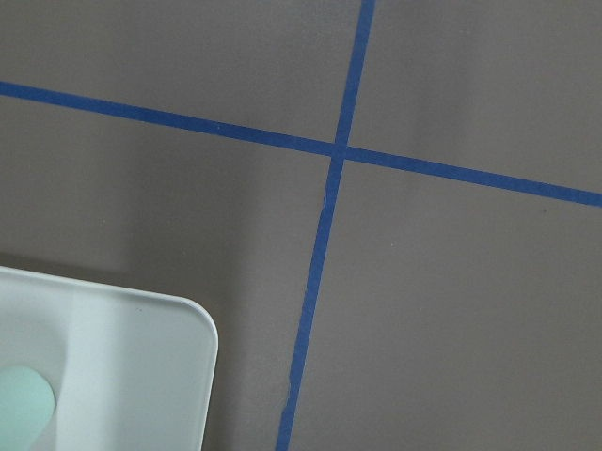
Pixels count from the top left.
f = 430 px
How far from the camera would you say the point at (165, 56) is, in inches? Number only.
12.7
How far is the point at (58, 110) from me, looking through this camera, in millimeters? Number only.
325
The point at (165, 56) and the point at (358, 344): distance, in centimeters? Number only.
26.5
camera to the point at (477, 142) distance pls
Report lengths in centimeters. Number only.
33.1
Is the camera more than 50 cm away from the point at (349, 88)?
no
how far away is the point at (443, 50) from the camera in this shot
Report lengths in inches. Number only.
12.8
